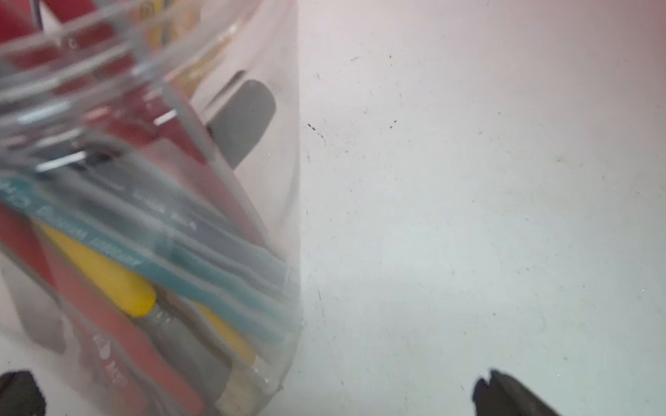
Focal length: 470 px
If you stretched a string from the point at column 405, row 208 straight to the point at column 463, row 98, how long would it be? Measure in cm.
Around 7.3 cm

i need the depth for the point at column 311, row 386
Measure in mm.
Around 170 mm

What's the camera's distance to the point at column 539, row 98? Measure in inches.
Around 9.8 in

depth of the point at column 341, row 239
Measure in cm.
Around 20.0 cm

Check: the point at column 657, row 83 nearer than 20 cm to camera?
No

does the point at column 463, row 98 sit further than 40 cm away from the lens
No

